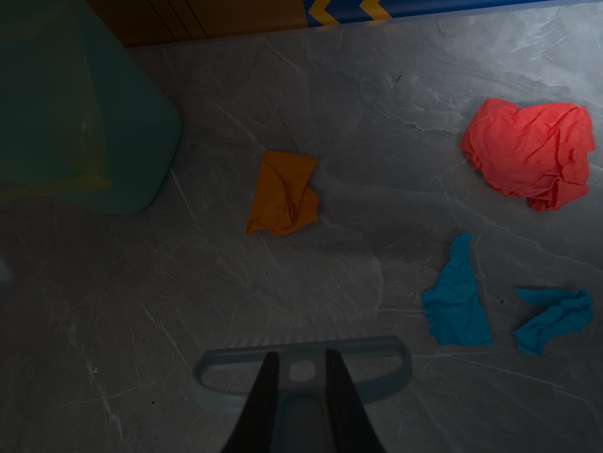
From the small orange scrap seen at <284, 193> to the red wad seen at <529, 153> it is 263 mm.
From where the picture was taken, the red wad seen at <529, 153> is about 260 mm away.
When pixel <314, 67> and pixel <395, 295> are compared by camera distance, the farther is pixel <314, 67>.
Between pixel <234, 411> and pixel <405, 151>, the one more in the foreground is pixel <234, 411>.
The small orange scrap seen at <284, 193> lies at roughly 304 mm from the camera.
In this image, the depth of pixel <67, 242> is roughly 399 mm.
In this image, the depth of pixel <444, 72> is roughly 323 mm.
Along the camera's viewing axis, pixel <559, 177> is 241 mm out.
